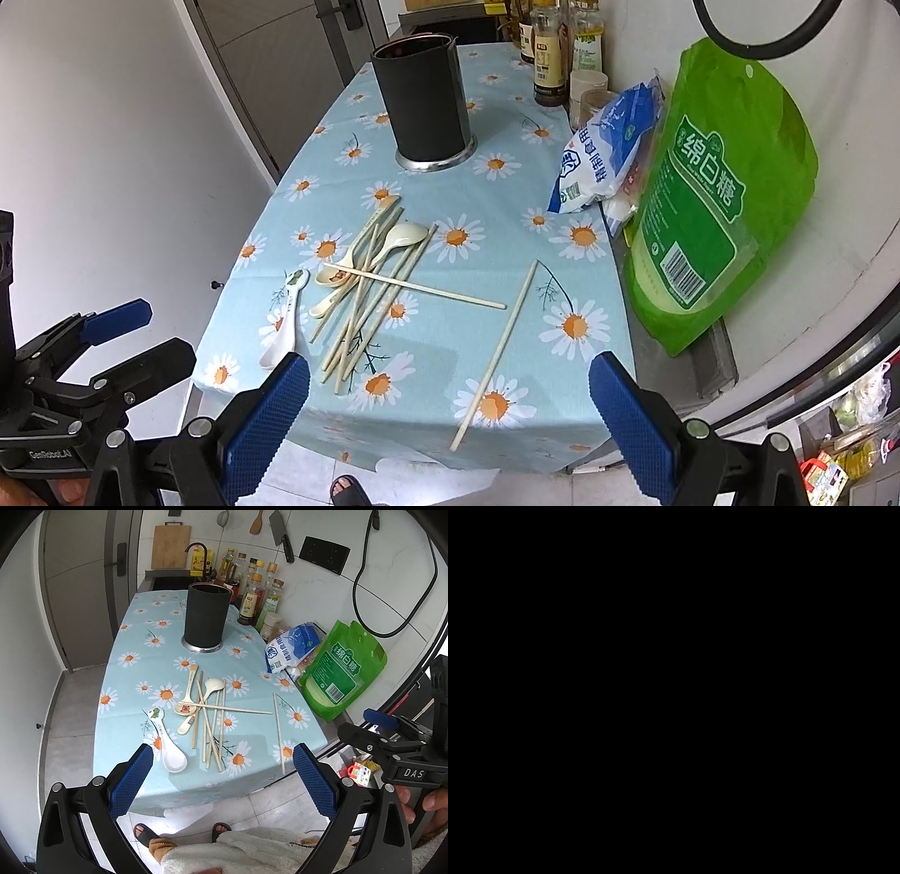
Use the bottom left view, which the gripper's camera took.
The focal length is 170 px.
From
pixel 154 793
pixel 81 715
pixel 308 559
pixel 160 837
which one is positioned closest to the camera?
pixel 154 793

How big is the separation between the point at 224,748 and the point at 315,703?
251 millimetres

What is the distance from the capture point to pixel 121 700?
0.305m

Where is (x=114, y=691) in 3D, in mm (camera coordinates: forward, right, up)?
(314, -234, 12)

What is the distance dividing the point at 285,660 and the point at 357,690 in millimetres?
213

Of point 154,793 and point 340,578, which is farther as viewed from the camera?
point 340,578

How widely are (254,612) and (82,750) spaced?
1445 millimetres

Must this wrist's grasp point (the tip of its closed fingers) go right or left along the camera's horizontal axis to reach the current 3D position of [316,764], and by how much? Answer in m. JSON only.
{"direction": "right", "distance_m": 0.051}

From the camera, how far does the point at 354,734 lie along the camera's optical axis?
0.117m

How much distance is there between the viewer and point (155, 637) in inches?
17.85

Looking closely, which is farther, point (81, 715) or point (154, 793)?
point (81, 715)

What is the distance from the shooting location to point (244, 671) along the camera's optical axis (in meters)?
0.427

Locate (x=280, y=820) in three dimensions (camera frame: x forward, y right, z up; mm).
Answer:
(938, 388, -858)

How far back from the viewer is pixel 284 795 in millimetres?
1059

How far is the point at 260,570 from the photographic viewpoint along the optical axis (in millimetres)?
519

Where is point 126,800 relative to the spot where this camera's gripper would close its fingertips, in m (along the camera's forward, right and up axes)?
(-0.065, -0.050, -0.018)

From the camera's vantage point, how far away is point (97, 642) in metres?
1.238

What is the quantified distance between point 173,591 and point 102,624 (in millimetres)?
905

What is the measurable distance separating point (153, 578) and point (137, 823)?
1.616 meters

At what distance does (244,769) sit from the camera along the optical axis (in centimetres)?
27.1

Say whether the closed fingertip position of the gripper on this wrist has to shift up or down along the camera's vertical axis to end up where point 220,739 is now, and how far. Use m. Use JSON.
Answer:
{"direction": "down", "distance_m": 0.038}

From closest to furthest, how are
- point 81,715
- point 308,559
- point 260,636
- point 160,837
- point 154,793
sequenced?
1. point 154,793
2. point 308,559
3. point 260,636
4. point 160,837
5. point 81,715

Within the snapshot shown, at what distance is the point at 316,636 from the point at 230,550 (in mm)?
745

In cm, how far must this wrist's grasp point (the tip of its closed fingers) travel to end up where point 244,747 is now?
18.0

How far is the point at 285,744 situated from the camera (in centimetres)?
31.7

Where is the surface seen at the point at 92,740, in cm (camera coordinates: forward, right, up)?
(101.6, -102.2, -33.3)

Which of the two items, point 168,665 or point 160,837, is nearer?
point 168,665
